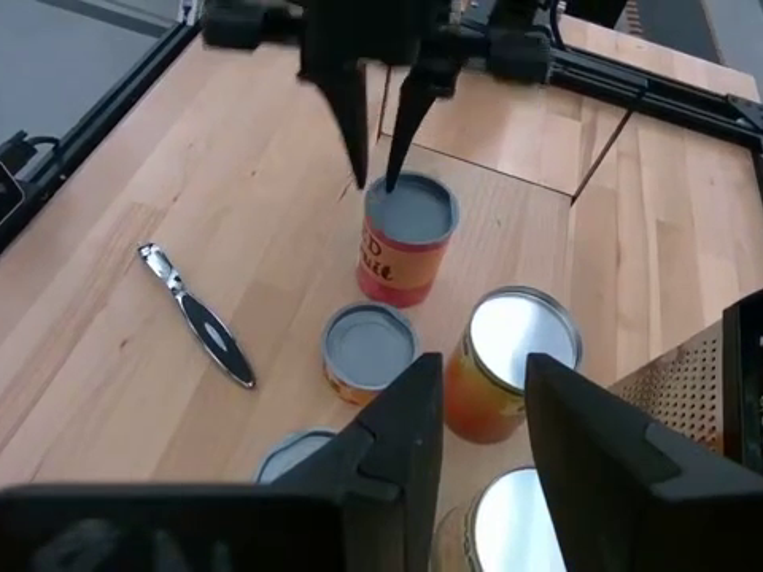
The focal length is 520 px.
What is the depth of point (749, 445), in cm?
23.9
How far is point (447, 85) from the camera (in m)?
0.28
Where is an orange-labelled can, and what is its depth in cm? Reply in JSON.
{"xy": [522, 324], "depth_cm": 30.0}
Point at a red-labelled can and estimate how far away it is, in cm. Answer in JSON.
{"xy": [412, 213], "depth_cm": 35.1}
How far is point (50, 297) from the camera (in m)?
0.40
